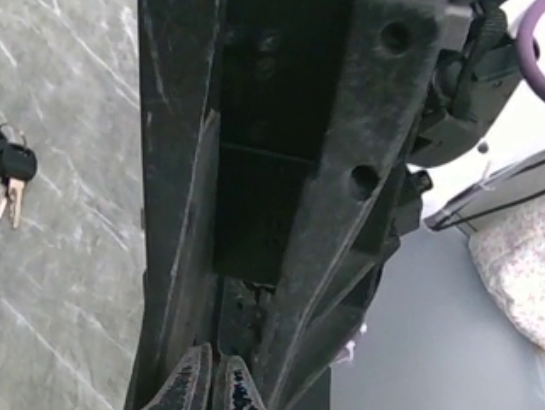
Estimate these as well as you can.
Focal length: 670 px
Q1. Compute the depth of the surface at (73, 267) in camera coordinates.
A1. 0.399 meters

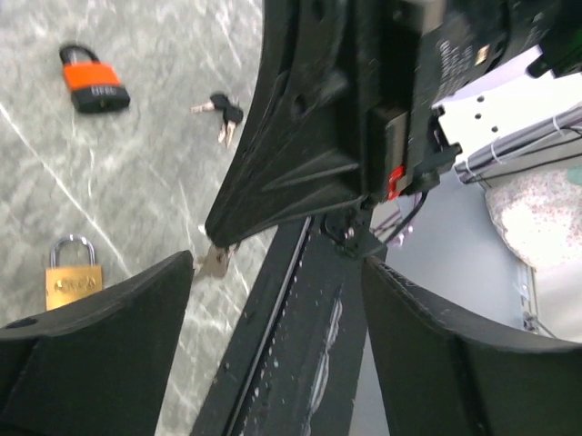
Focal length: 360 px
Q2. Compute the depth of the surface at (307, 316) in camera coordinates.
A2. 0.385 meters

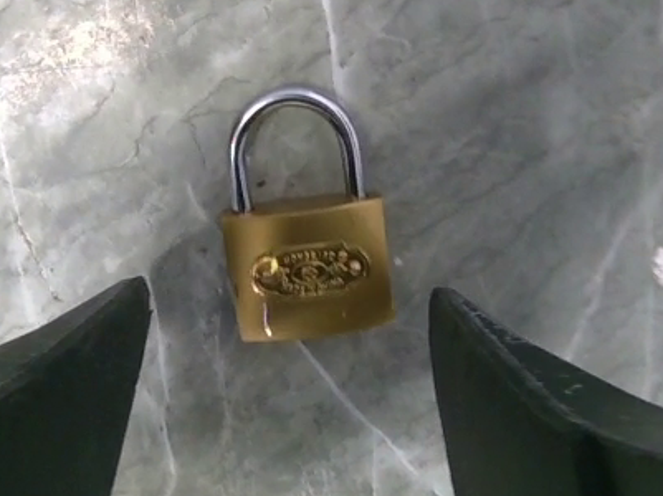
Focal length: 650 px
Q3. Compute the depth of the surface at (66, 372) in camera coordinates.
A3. 0.101 meters

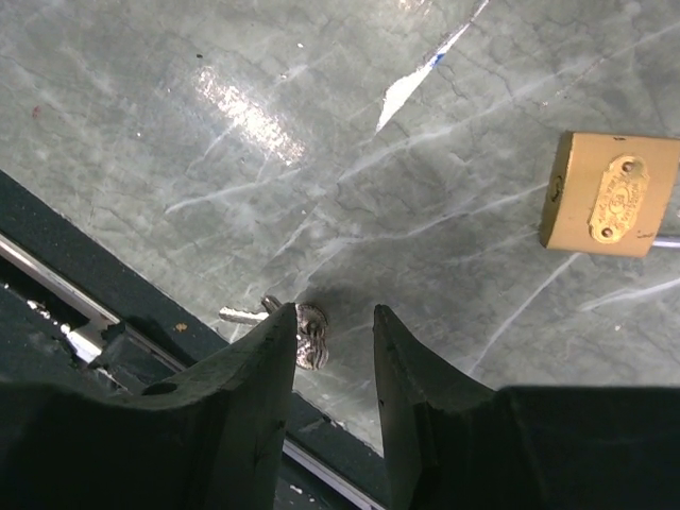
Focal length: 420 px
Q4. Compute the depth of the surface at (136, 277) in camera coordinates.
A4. 0.169 meters

